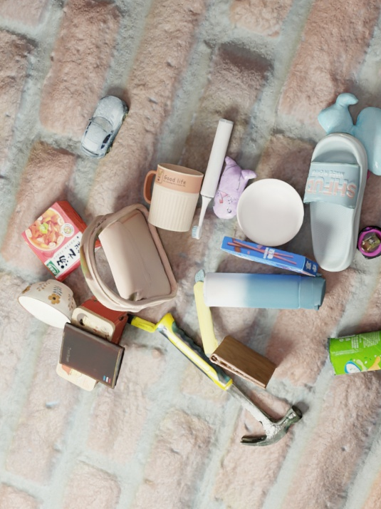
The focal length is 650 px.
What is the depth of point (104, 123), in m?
1.19
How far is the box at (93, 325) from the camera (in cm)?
126.0
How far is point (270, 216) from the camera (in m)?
1.13
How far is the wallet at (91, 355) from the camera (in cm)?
121.2
